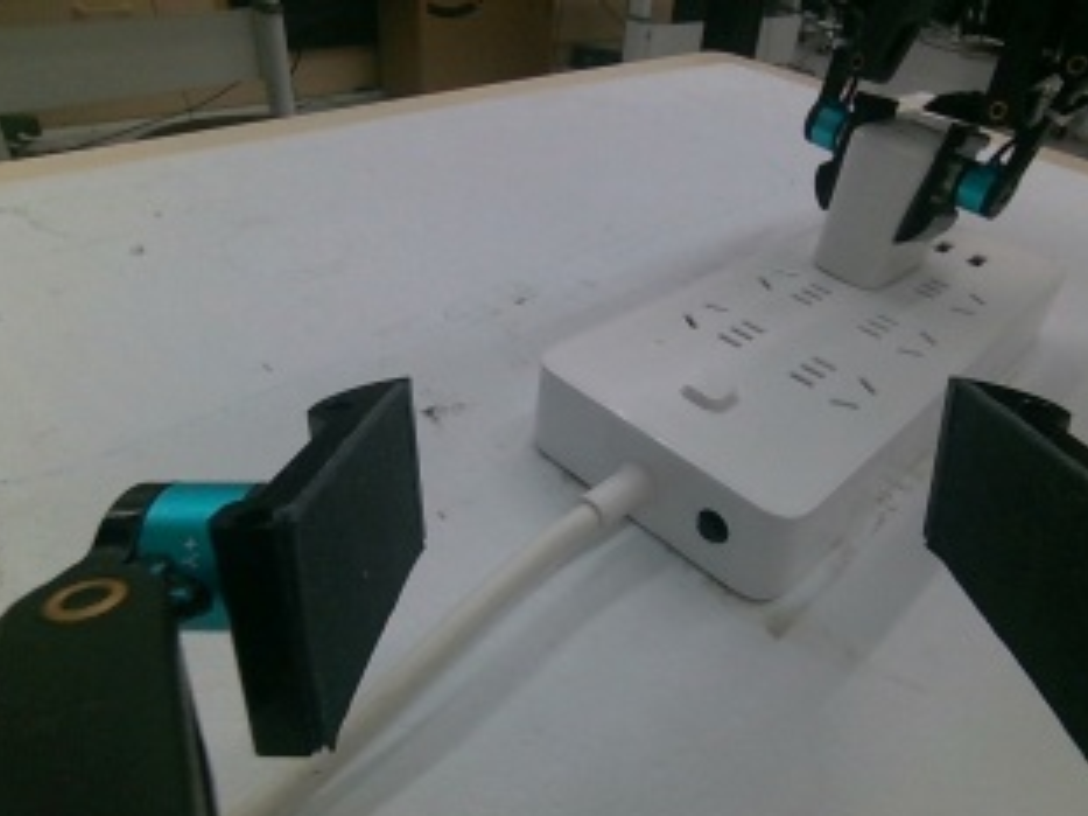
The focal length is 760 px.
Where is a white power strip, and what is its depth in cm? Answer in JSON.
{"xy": [760, 386], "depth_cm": 20.7}
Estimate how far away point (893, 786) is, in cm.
14.9
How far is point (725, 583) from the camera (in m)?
0.185
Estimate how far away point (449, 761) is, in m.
0.143
